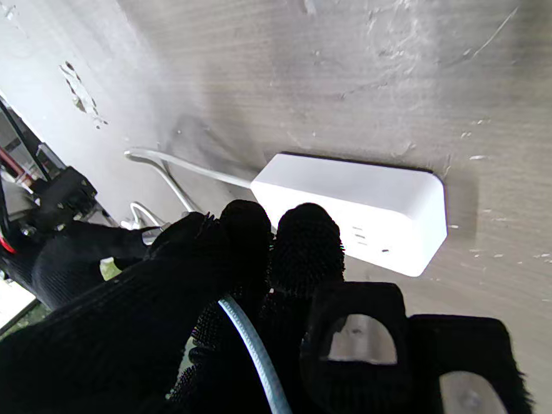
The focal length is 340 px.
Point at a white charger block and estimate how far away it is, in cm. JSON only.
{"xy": [382, 201], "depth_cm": 15.8}
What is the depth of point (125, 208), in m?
0.669
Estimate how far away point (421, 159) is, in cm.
16.1
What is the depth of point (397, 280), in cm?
25.1
